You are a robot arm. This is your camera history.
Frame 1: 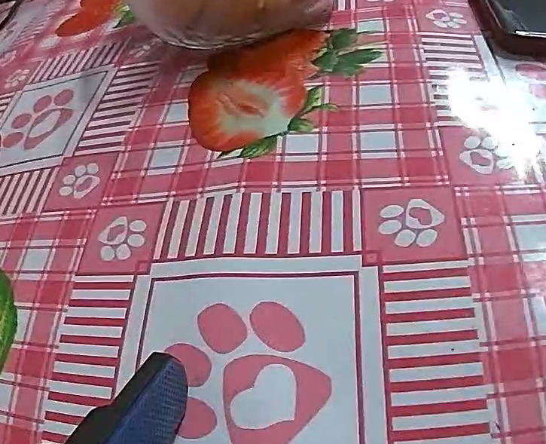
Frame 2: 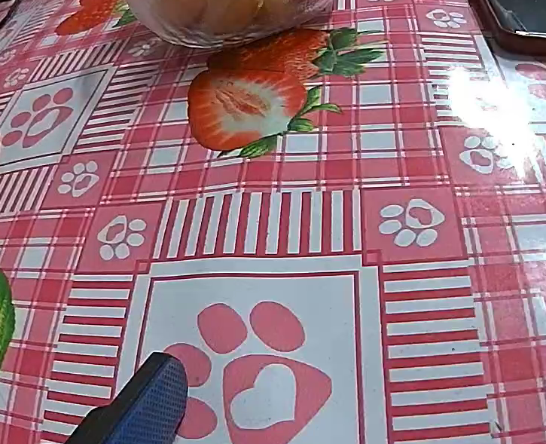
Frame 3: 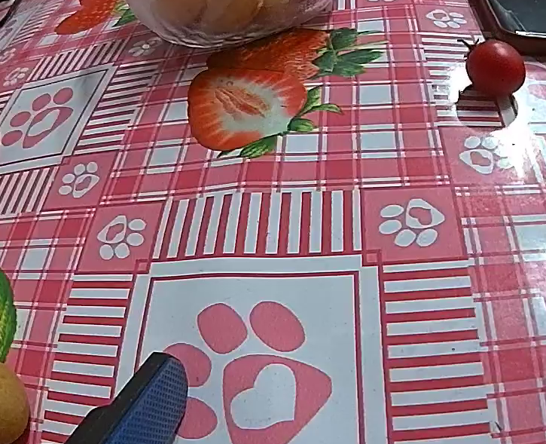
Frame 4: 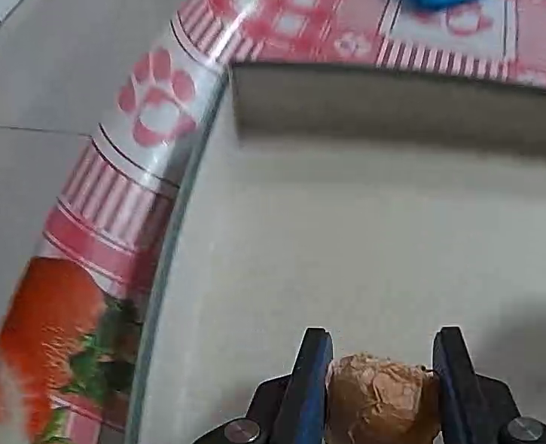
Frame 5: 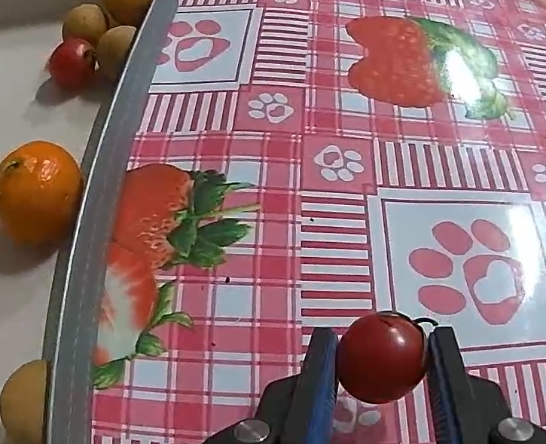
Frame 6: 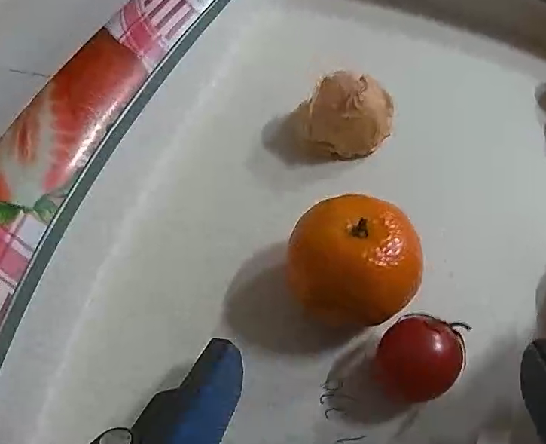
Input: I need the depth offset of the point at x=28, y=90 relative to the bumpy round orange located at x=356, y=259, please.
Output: 866 millimeters behind.
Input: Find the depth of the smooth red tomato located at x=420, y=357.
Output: 108 millimeters, roughly.
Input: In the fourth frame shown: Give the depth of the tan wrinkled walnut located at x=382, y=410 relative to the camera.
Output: The depth is 88 millimeters.
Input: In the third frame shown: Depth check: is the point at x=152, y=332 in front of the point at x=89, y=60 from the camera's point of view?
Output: Yes
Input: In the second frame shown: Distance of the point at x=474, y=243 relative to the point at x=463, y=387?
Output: About 44 millimeters.
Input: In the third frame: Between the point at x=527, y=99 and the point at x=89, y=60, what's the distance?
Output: It comes to 222 millimeters.
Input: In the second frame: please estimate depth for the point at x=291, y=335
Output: Maybe 120 millimeters.
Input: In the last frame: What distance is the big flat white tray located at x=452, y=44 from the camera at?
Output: Somewhere near 202 millimeters.
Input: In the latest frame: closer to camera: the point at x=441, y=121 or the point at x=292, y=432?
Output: the point at x=292, y=432
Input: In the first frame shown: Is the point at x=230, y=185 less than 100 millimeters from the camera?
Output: No
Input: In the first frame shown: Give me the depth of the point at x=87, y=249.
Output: Roughly 154 millimeters from the viewpoint.
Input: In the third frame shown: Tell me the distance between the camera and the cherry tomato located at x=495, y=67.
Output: Estimated at 150 millimeters.
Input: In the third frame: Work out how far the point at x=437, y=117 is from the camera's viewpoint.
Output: That's 157 millimeters.
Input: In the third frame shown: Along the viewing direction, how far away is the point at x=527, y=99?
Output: It's about 156 millimeters away.
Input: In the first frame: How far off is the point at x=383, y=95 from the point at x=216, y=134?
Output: Around 65 millimeters, point to point.
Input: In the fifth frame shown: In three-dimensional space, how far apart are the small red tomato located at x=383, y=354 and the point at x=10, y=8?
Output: About 278 millimeters.
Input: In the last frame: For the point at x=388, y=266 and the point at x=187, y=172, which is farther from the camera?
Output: The point at x=187, y=172, by depth.
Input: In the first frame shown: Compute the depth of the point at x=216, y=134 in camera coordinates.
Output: Estimated at 173 millimeters.
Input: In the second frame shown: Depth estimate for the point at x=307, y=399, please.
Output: 109 millimeters, roughly.
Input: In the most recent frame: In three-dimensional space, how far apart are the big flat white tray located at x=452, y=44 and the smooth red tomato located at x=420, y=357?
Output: They're about 162 millimeters apart.
